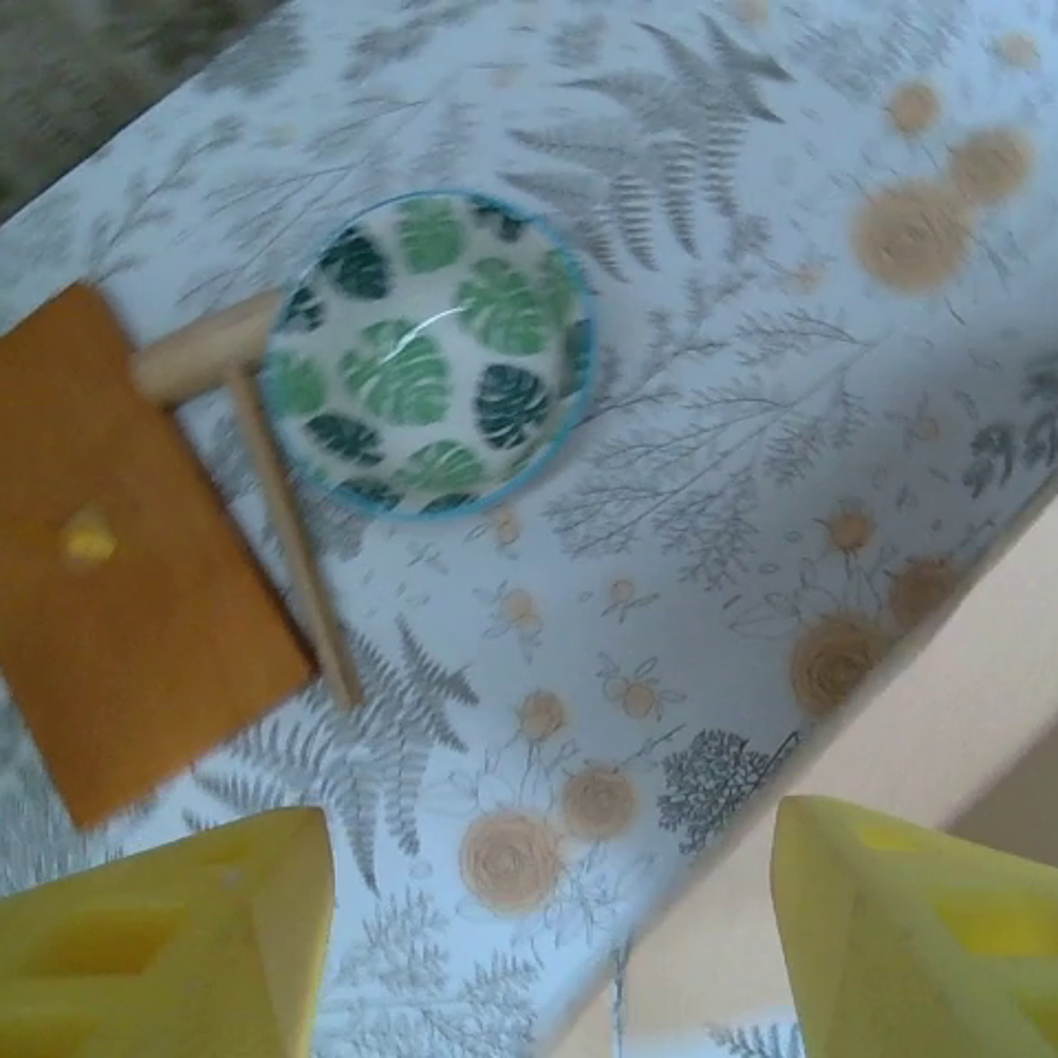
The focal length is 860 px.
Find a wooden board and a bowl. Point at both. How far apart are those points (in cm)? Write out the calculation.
Wooden board: at (128, 640), depth: about 35.5 cm
Bowl: at (424, 353), depth: about 35.7 cm
Difference in the image plane: about 17.1 cm
Depth difference = 35.7 - 35.5 = 0.2 cm
Distance = sqrt(difference in the image plane^2 + depth difference^2) = sqrt(17.1^2 + 0.2^2) = 17.1 cm
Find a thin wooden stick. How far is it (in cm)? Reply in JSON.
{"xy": [294, 541], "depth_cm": 35.4}
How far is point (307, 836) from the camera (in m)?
0.086
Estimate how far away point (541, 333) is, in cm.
34.2
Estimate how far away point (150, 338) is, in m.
0.393
